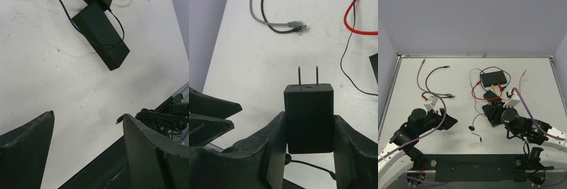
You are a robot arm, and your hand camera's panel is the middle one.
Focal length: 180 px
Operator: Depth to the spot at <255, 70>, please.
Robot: 21.4 in
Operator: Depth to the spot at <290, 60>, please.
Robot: 18.3 in
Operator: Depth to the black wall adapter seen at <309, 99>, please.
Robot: 4.8 in
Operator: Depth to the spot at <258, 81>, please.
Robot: 20.7 in
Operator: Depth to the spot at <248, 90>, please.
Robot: 21.5 in
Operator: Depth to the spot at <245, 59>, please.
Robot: 23.0 in
